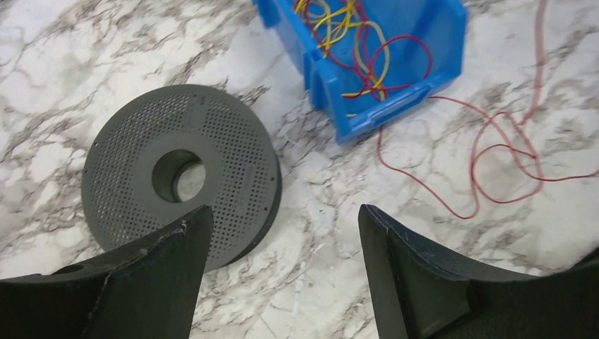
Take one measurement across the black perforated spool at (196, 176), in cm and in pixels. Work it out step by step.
Actual size ≈ 20.1 cm
Edge pixels: (88, 154), (280, 193)
Size in the image = √((280 - 88)² + (193 - 154)²) = 196 px
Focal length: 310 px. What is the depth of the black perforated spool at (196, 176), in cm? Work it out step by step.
Depth = focal length · actual size / size in the image = 310 · 20.1 / 196 = 31.8 cm
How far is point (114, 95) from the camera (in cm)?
39.7
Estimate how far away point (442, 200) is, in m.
0.358
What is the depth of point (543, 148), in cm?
36.7
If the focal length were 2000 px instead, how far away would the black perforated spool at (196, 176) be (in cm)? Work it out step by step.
Depth = focal length · actual size / size in the image = 2000 · 20.1 / 196 = 205.1 cm
